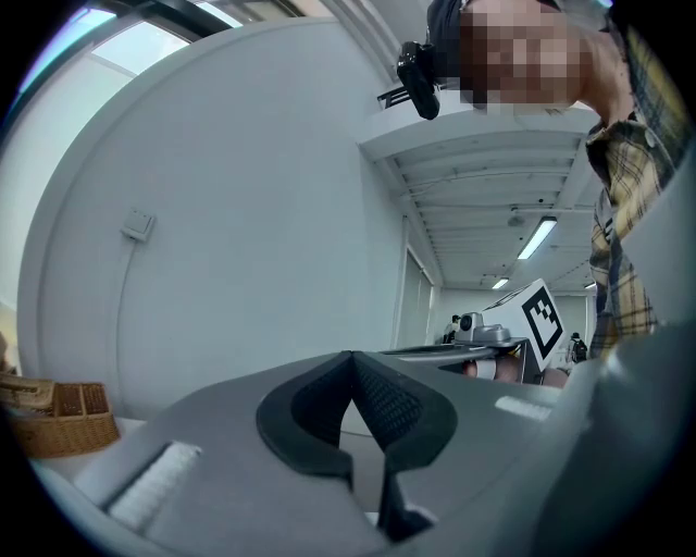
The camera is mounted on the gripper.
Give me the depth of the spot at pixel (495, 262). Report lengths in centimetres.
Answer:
Estimated at 280 centimeters.
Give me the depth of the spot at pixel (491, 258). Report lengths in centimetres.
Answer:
Estimated at 269 centimeters.
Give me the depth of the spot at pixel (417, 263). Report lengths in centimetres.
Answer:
Estimated at 308 centimeters.
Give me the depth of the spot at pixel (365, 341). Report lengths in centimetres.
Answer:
Estimated at 124 centimeters.
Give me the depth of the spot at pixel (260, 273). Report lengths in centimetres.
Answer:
Estimated at 58 centimeters.
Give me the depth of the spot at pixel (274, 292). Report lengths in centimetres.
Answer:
Estimated at 63 centimeters.
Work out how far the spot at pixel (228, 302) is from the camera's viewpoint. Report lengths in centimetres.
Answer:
Looks like 48 centimeters.
